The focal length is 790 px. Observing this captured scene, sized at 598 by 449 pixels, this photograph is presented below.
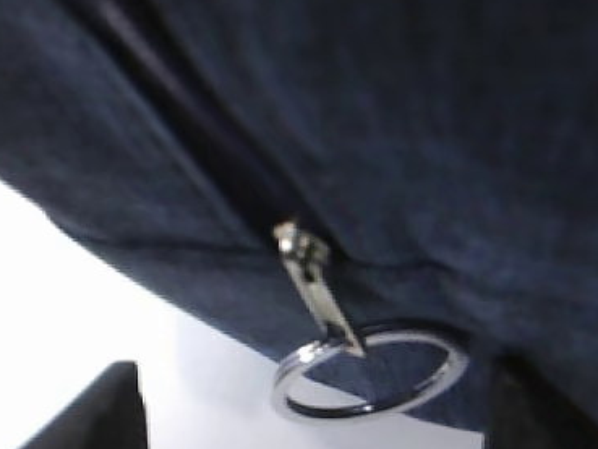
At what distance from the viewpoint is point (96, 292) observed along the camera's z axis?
0.240m

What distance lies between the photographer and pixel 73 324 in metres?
0.238

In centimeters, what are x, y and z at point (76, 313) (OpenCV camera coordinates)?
(-6.6, 2.7, 24.0)

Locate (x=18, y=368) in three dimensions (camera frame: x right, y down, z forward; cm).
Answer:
(-8.4, 4.3, 24.0)

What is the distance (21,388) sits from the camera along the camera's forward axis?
0.236m

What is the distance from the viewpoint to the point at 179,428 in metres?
0.209

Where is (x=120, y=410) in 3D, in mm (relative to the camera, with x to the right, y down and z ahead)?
(-23, 24, 101)

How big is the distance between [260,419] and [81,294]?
7.6 centimetres

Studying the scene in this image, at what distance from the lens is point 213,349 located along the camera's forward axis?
0.704ft

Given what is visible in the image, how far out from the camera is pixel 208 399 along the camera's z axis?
20.9cm

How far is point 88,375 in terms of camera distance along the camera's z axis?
22.8cm

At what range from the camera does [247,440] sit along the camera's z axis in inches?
7.84

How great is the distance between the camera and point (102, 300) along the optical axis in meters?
0.238
